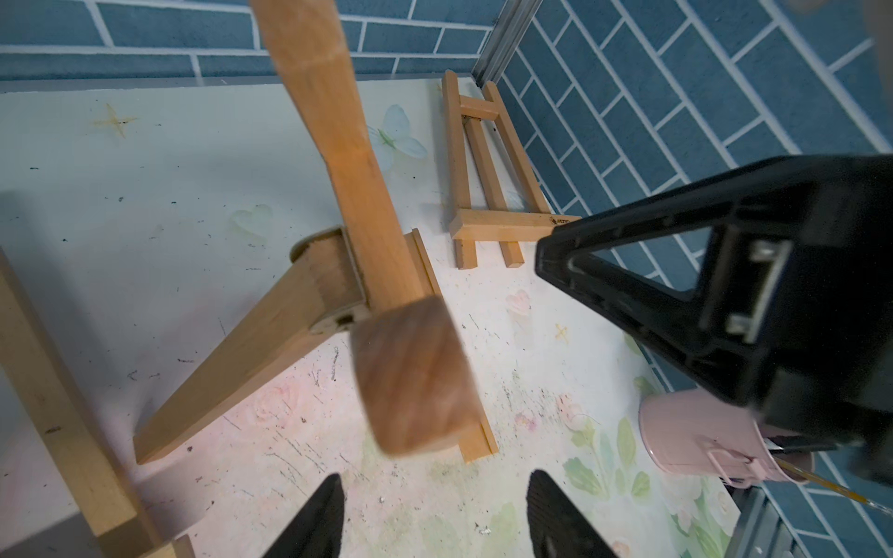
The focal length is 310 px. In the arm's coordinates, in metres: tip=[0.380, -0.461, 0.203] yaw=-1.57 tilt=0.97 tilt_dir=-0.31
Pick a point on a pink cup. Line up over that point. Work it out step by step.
Pink cup: at (700, 440)
Where the gripper would land: (340, 461)
Offset right in the image ≈ 0.382 m
Offset up in the image ≈ 0.017 m
Image right, in the arm's axes = (cos(yaw), sin(yaw)) = (cos(-1.57), sin(-1.57)) = (0.001, -1.000)
Image up, in the arm's axes = (-sin(yaw), cos(yaw)) = (1.000, 0.001)
Move = offset right × image right + offset up × image up = 0.382 × (0.001, -1.000) + 0.017 × (1.000, 0.001) = (0.017, -0.382) m
Goal = tip + move = (0.380, -0.461) + (0.017, -0.382) = (0.397, -0.843) m
Distance to move = √(0.017² + (-0.382)²) = 0.382 m
Already lined up (within 0.02 m)? 0.382 ≥ 0.02, so no
